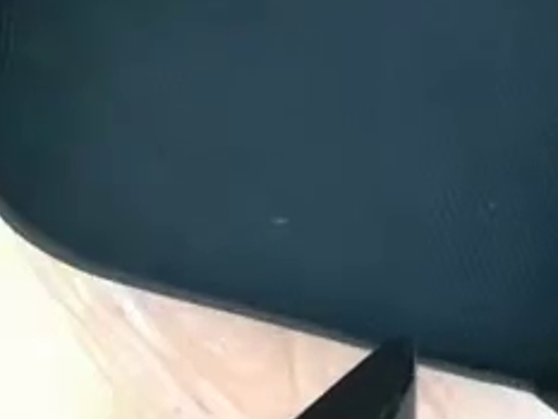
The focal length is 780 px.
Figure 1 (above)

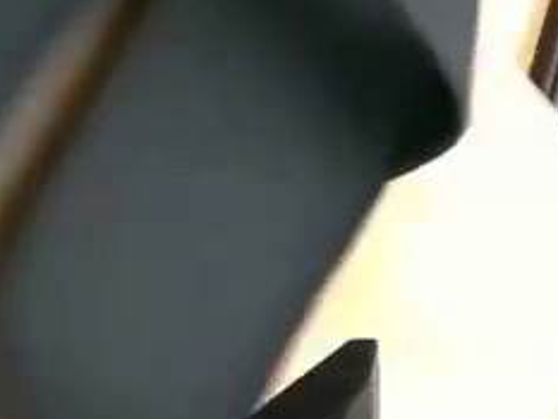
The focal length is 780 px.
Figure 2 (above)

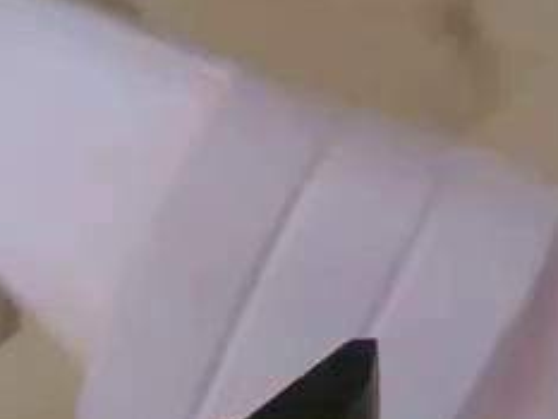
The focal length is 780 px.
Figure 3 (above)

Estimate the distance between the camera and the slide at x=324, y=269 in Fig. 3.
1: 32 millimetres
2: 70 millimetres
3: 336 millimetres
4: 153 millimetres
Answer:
4
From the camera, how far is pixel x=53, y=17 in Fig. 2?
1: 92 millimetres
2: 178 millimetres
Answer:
2
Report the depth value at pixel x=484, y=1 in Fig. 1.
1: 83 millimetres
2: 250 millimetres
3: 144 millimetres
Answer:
3
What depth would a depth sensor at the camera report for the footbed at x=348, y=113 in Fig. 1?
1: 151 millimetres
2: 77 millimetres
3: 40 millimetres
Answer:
1
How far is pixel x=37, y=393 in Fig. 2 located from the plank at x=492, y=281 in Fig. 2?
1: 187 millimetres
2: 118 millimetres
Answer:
1
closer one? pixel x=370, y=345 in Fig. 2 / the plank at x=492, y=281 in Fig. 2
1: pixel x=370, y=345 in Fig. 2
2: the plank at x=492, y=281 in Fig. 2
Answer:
1
